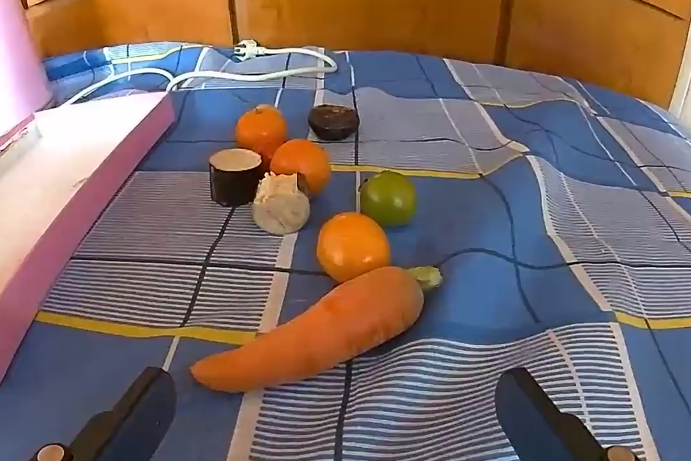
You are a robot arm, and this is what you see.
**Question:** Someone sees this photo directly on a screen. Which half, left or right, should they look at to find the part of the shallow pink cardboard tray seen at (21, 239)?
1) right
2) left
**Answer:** 2

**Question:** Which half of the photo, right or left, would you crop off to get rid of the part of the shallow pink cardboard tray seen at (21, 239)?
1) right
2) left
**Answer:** 2

